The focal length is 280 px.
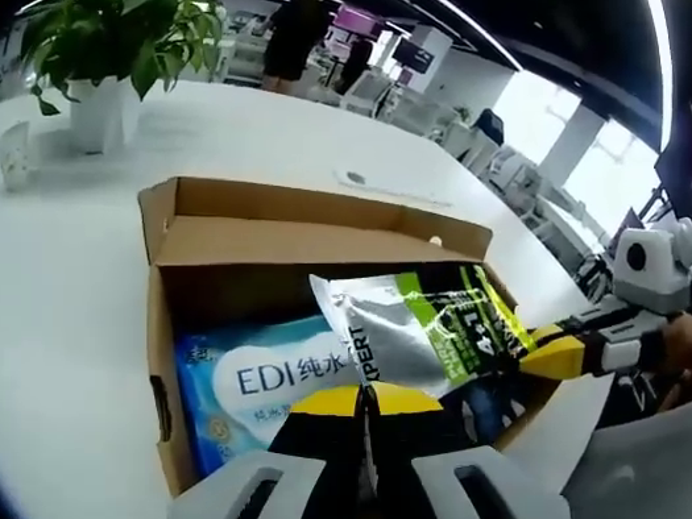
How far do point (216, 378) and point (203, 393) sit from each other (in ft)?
0.05

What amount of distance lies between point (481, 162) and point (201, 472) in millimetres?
4376

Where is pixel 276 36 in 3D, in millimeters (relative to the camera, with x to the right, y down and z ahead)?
(-700, -2063, 1913)

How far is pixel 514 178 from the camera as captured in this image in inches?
164.91

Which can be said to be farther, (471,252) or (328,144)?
(328,144)

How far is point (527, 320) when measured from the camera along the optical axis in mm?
391

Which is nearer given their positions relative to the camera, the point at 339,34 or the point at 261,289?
the point at 261,289

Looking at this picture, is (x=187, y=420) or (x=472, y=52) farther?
(x=472, y=52)

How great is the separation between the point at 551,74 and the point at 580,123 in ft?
3.93

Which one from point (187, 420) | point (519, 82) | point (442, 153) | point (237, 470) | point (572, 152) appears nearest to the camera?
point (237, 470)

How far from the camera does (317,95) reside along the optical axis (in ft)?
8.26

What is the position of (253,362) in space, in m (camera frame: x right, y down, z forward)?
(-0.062, 0.068, 0.170)

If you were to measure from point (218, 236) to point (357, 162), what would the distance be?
0.45m

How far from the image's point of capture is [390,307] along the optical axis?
0.15 m

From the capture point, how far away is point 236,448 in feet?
0.41

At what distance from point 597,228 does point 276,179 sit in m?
4.97

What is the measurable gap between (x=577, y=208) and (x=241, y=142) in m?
4.55

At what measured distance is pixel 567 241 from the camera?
6.557 feet

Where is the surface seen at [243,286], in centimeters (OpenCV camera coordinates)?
(-6.3, 1.6, 16.2)

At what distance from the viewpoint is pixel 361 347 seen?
0.13m

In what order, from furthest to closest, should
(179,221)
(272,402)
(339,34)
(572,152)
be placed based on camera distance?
(572,152)
(339,34)
(179,221)
(272,402)

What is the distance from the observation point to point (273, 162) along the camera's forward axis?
1.457 feet

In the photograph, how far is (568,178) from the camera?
3.58 meters
